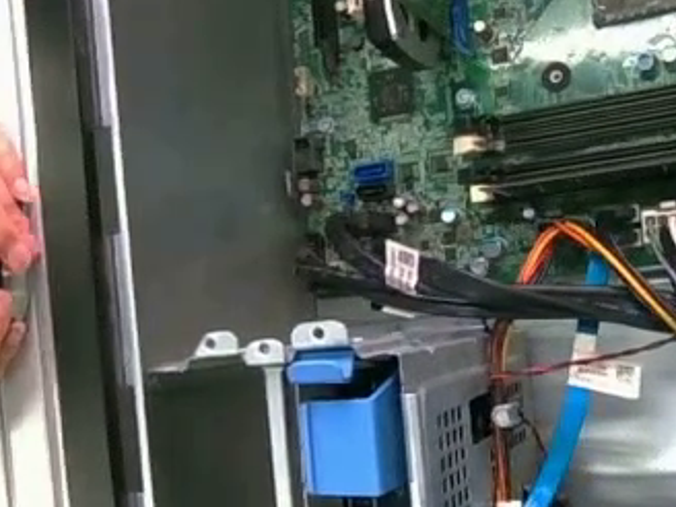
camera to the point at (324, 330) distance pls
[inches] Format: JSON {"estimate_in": 9}
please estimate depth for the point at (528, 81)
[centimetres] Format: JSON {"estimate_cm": 34}
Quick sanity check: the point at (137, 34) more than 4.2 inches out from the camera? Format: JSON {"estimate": true}
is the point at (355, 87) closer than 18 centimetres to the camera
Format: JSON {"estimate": false}
